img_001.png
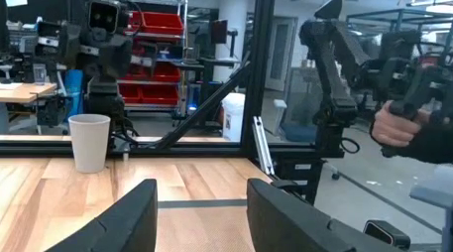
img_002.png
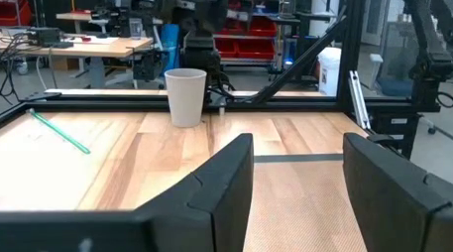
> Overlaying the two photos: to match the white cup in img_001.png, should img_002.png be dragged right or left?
left
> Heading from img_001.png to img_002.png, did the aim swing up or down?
down
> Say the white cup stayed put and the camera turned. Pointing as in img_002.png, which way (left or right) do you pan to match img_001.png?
right
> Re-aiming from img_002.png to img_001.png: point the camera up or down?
up
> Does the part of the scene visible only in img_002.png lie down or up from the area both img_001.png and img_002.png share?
down
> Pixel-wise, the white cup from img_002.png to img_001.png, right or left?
left
